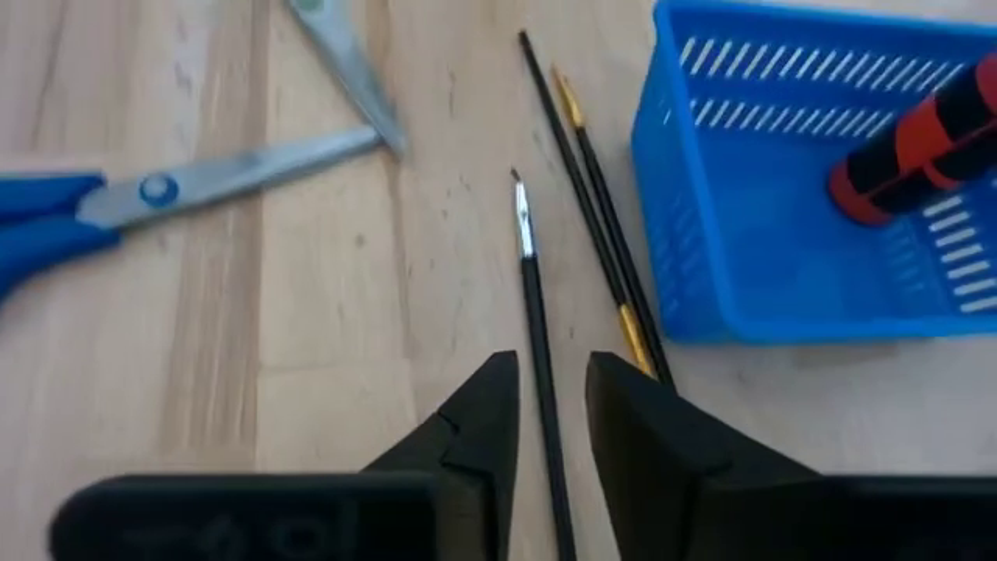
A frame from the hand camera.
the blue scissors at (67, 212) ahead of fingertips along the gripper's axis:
5.5 cm
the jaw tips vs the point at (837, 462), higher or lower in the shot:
Higher
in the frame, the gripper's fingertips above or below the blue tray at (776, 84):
Below
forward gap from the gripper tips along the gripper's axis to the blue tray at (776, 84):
10.6 cm
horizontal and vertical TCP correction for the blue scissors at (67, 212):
Left 14.3 cm, up 2.2 cm
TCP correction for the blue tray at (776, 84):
Right 9.3 cm, up 5.9 cm
